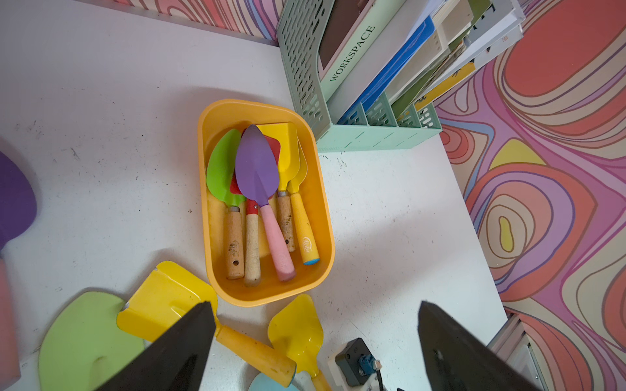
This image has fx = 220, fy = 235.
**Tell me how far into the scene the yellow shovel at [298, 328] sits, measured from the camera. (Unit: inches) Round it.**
12

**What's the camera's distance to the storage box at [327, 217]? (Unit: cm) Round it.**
32

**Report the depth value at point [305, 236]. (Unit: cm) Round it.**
32

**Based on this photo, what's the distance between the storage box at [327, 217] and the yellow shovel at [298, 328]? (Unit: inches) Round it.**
6

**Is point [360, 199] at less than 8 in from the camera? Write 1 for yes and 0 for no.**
0

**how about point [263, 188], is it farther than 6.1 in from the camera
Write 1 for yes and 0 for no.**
1

